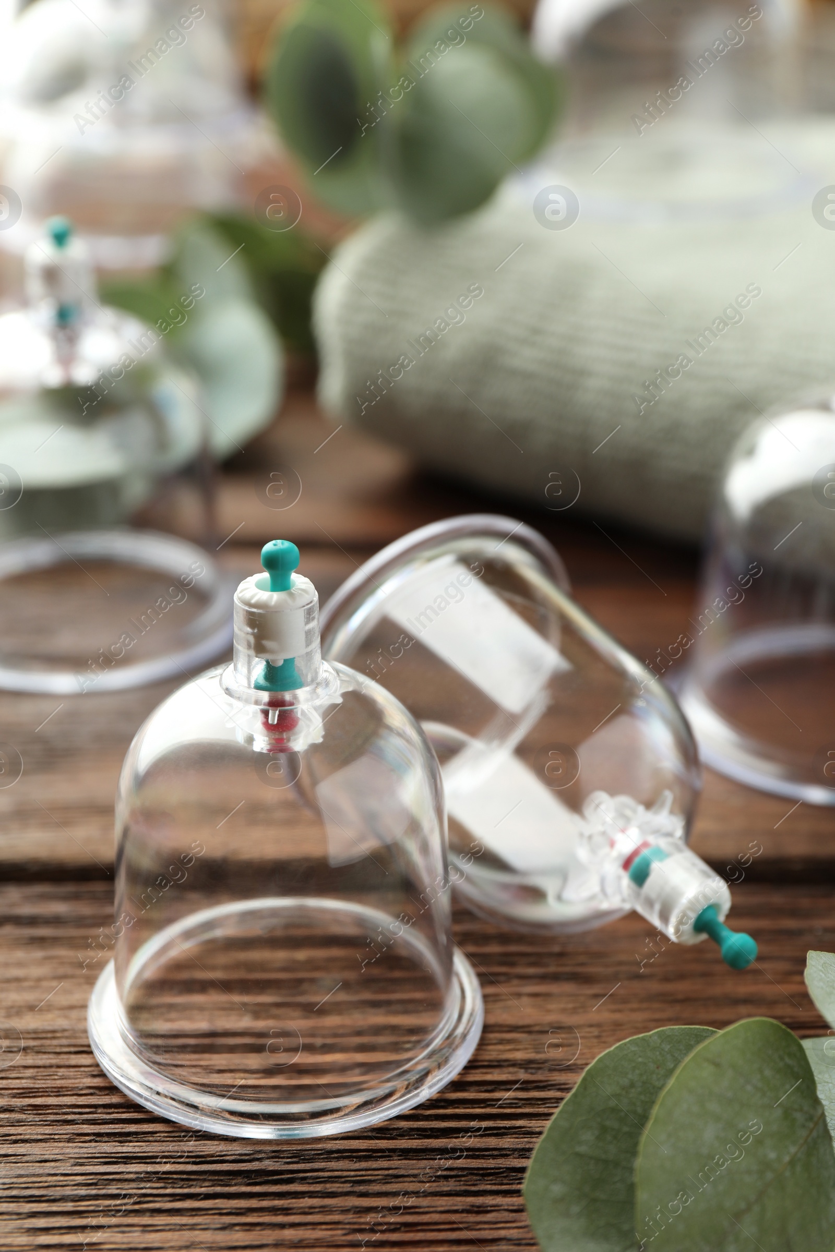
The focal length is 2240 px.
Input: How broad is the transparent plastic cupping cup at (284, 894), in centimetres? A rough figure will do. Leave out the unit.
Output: 5
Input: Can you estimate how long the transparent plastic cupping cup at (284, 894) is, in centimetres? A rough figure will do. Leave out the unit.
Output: 9
